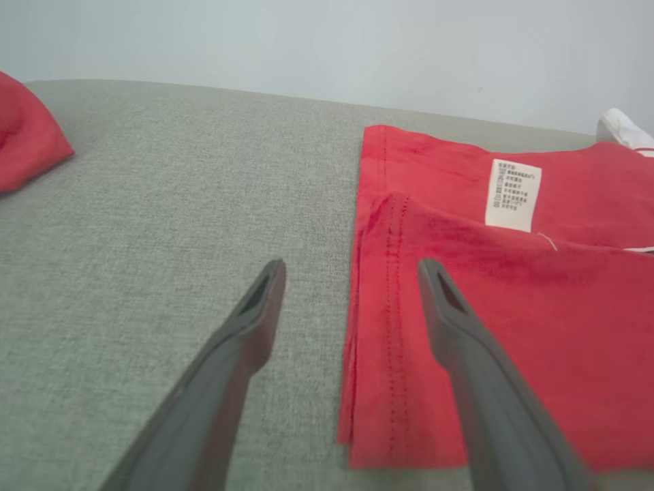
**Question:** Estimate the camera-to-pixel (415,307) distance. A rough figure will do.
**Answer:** 14 centimetres

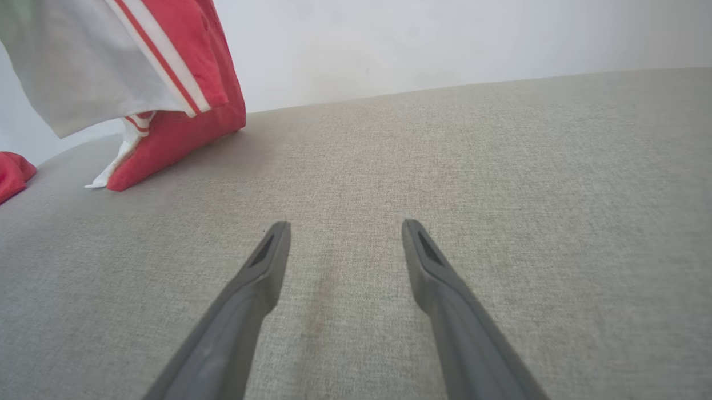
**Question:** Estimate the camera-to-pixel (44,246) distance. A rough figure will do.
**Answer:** 22 centimetres

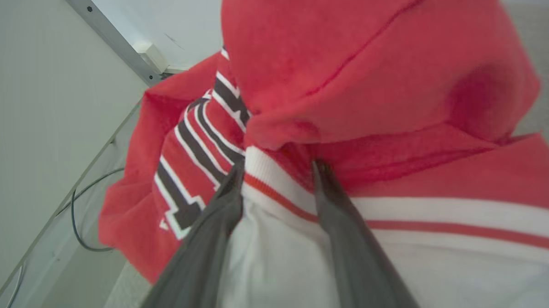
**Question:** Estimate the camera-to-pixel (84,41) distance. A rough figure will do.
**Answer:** 53 centimetres

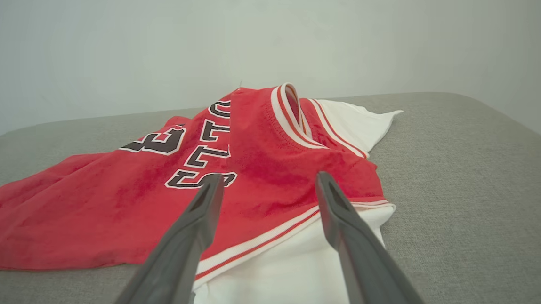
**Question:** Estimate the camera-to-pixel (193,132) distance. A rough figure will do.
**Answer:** 26 centimetres

